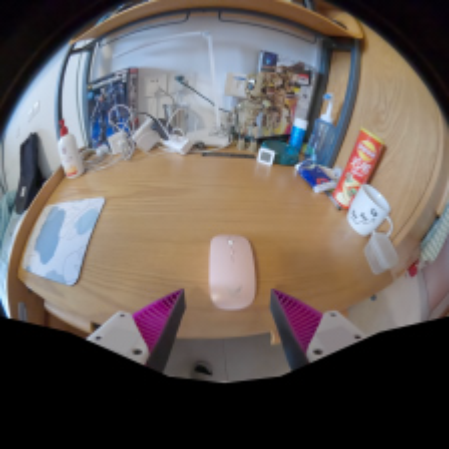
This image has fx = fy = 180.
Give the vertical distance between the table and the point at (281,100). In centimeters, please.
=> 17.9
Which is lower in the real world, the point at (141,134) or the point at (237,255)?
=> point at (237,255)
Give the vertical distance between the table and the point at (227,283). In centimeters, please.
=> 1.9
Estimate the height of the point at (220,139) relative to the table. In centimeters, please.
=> 1.9
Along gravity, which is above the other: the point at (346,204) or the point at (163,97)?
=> point at (163,97)
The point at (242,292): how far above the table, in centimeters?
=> 1.7
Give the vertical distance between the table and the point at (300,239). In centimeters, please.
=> 0.0
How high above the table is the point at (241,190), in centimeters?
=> 0.0
